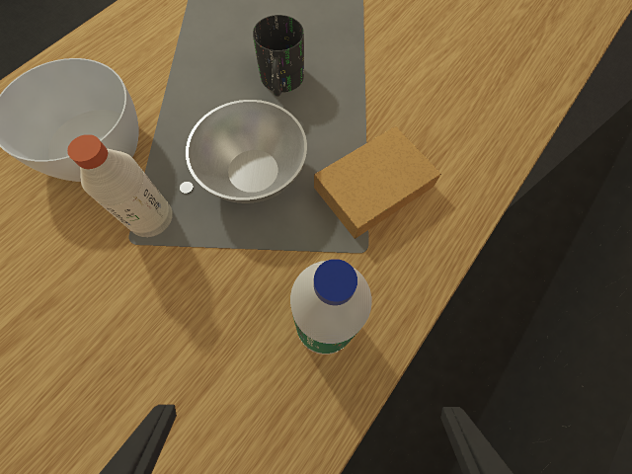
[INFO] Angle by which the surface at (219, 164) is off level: 43°
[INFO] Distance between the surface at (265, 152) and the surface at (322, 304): 12.0in
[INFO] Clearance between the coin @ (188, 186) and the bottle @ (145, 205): 0.9in
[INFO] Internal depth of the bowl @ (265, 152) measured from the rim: 2.1in
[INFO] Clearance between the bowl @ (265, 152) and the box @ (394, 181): 0.8in
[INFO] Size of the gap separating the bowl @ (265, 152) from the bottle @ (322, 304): 4.7in
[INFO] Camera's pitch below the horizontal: 68°
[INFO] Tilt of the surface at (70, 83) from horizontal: 79°
